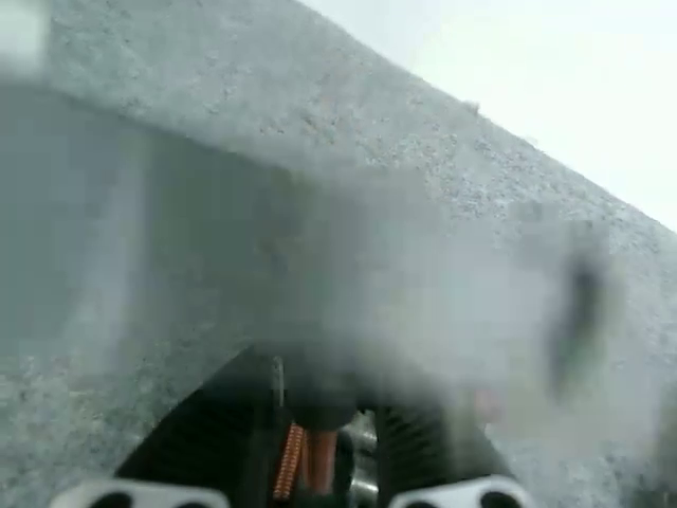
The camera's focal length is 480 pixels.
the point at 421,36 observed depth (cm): 45.5
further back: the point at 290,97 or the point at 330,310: point at 290,97
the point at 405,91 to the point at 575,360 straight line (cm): 28.4
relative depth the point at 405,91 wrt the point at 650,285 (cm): 11.6
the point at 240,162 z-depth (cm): 29.2
